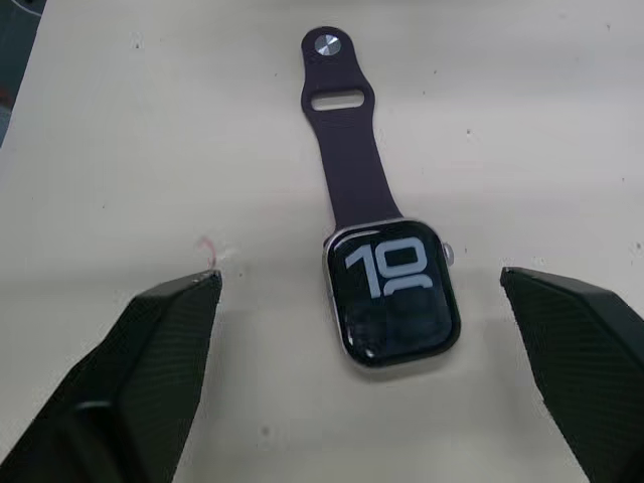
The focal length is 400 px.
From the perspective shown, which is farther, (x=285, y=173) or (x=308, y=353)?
(x=285, y=173)

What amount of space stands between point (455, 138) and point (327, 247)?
0.067m

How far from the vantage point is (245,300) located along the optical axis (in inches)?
4.49

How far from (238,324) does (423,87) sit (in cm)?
11.0

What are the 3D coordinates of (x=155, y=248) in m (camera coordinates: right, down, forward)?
(-0.051, 0.002, 0.120)

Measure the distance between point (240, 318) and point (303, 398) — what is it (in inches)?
1.09

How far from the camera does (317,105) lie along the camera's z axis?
14.3 centimetres

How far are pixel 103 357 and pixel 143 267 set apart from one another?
0.061 m

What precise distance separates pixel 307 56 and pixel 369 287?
96 mm

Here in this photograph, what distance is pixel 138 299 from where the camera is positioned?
0.072 meters

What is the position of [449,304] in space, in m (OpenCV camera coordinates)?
(0.033, 0.017, 0.104)

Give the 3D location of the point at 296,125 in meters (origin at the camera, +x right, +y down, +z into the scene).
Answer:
(-0.010, -0.041, 0.141)

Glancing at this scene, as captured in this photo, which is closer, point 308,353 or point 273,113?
point 308,353

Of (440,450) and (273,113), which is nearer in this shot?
(440,450)

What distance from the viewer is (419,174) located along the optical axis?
0.135m

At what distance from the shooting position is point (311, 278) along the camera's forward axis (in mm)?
118

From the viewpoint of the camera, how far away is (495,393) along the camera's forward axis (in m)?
0.103

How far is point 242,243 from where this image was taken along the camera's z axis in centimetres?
12.2

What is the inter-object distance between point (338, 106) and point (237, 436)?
0.111m

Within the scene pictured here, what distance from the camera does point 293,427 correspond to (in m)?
0.102

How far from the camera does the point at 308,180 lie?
0.132m
